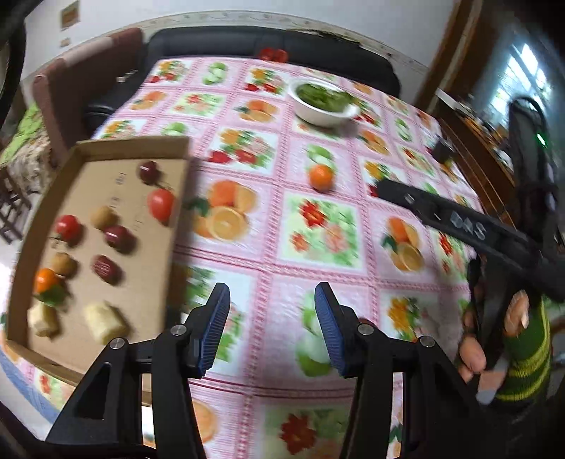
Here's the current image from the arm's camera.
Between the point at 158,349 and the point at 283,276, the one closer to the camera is the point at 158,349.
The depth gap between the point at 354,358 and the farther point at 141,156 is 8 inches.
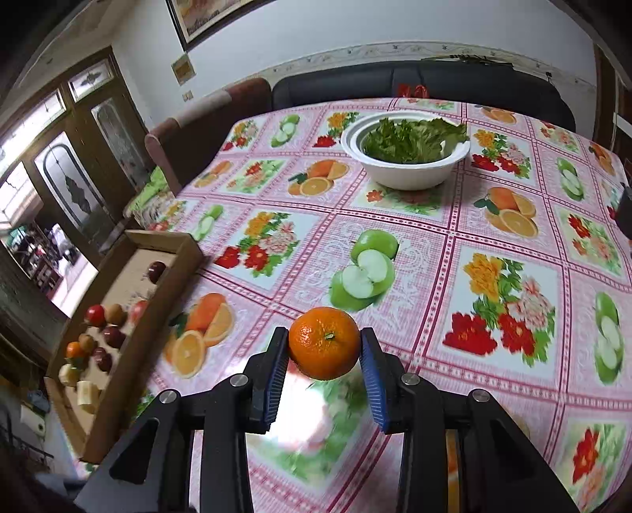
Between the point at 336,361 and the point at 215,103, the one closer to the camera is the point at 336,361.
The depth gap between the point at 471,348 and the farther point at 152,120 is 78 inches.
